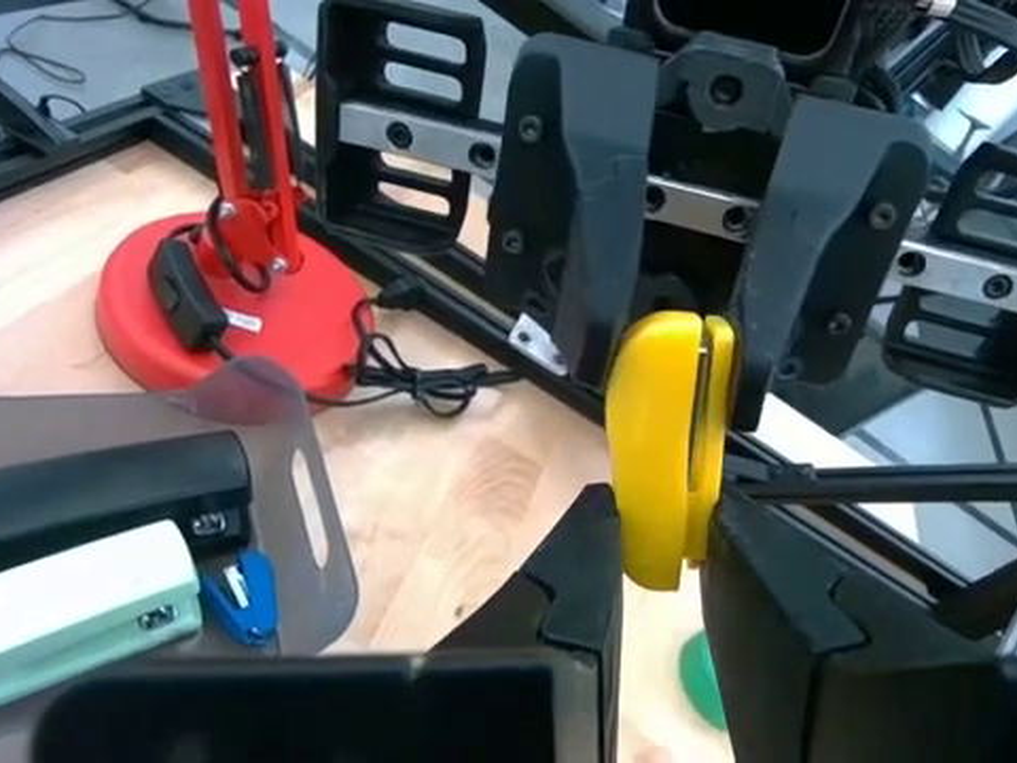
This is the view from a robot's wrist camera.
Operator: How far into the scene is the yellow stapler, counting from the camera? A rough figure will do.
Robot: 4 inches
